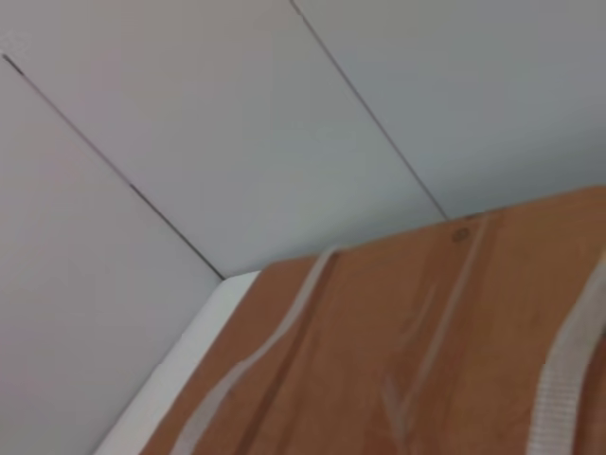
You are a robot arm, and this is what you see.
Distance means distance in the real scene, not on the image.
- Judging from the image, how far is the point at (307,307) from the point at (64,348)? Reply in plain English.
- Close to 403 mm.
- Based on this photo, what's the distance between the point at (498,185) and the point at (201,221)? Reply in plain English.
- That's roughly 485 mm.
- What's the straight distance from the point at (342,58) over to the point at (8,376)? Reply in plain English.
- Roughly 585 mm.
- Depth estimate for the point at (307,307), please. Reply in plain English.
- Looks like 608 mm.
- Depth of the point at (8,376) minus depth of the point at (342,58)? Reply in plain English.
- It's 168 mm deeper.
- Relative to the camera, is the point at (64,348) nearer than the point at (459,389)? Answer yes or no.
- No
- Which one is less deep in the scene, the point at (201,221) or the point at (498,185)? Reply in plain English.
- It's the point at (498,185).
